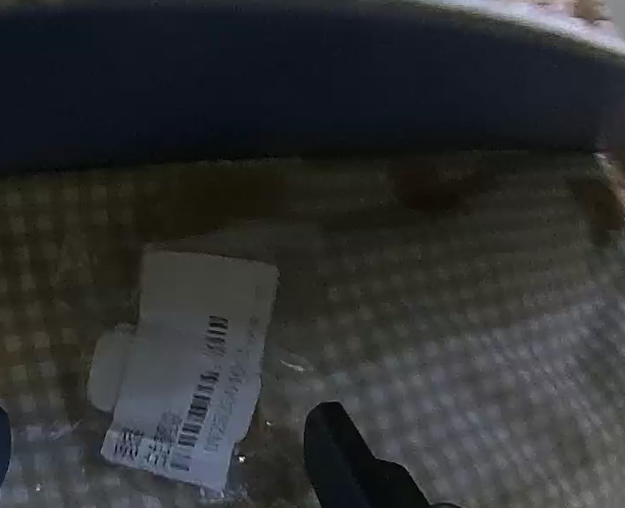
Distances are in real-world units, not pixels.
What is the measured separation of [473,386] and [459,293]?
28 millimetres

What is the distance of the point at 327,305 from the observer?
146mm

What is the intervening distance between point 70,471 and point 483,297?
0.421 feet

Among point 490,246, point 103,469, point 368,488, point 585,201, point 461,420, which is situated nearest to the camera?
point 368,488

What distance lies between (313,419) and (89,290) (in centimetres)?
6.0

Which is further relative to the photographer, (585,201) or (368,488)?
(585,201)

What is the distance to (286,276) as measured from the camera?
0.144 meters

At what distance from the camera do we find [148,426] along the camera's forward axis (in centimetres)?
11.4

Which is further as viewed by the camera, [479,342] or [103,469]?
[479,342]

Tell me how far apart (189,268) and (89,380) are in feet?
0.115

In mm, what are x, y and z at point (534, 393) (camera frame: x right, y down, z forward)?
(72, 42, 158)

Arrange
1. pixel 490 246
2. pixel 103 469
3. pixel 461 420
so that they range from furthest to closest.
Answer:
pixel 490 246 > pixel 461 420 > pixel 103 469

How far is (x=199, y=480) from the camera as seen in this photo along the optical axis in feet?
0.380

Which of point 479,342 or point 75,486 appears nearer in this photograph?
point 75,486

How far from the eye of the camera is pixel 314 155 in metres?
0.151

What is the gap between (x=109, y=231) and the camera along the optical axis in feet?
0.410

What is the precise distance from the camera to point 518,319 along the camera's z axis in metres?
0.169

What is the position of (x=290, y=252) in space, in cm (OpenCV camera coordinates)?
(-0.6, 0.0, 14.7)

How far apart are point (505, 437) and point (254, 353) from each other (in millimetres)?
83

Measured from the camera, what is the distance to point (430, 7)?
0.126 ft

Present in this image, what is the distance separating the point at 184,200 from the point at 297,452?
0.070 meters

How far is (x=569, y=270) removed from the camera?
188 mm

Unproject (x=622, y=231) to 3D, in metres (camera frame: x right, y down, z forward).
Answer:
(0.131, -0.010, 0.199)
